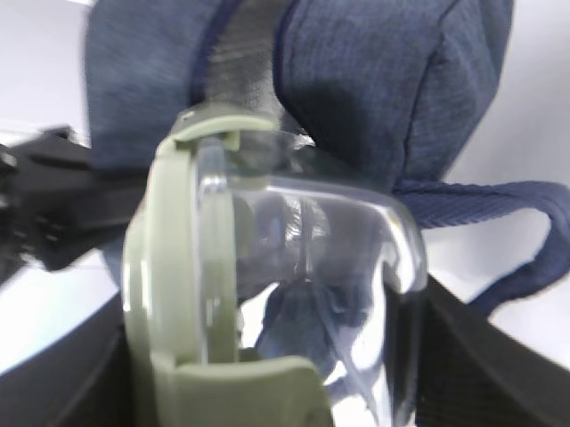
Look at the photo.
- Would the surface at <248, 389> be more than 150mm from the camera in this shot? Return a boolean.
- False
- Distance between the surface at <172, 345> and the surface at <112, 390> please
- Roughly 1.4cm.
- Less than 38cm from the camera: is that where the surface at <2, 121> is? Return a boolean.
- False
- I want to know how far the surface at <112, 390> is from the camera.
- Roughly 7.5cm.
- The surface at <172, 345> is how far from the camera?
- Roughly 7.2cm.
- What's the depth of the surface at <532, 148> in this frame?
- Roughly 27.2cm.
